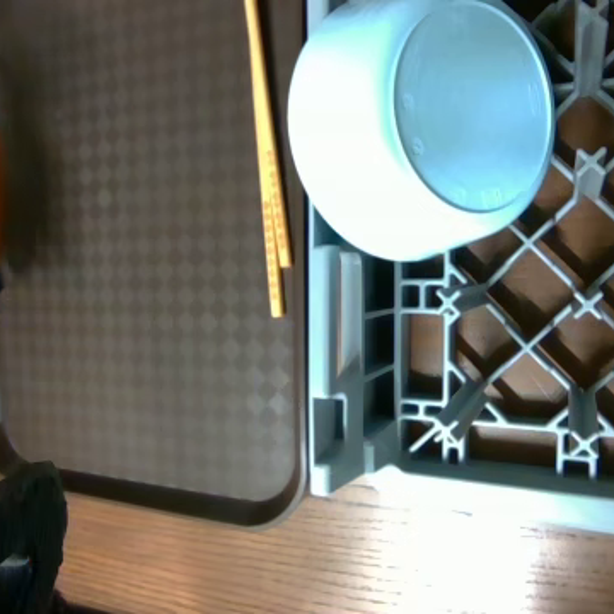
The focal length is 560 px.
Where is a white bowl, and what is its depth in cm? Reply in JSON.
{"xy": [422, 94], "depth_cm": 19.7}
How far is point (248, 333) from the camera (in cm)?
36.4
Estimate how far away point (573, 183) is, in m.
0.27
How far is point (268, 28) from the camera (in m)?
0.34
